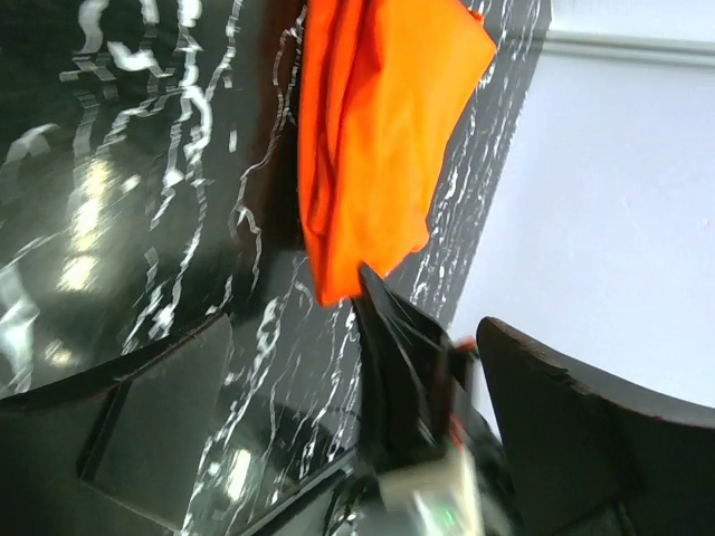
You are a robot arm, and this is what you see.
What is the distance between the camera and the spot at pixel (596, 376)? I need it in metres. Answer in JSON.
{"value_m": 0.094}
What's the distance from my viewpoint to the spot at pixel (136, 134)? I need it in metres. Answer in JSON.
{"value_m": 0.176}
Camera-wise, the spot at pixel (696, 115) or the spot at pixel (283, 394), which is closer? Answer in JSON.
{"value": "spot at pixel (283, 394)"}
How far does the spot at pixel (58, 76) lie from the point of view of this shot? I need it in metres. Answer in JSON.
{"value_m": 0.146}
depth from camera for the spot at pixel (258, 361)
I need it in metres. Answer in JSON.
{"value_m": 0.305}
